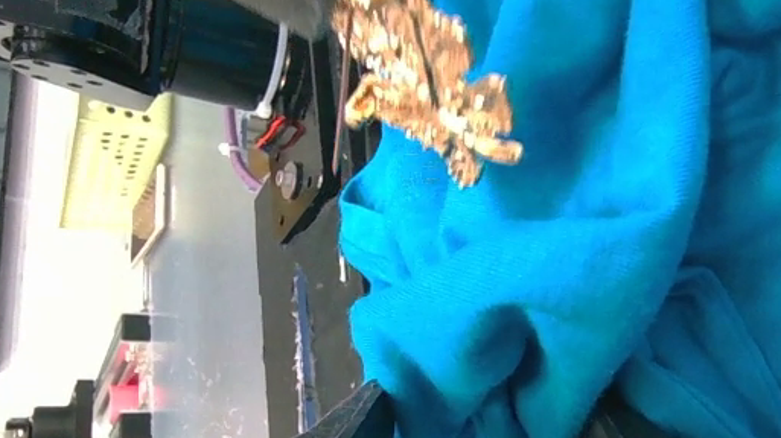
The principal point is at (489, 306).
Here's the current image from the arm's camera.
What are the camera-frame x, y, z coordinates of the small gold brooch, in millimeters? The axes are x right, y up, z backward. (-10, 33, -81)
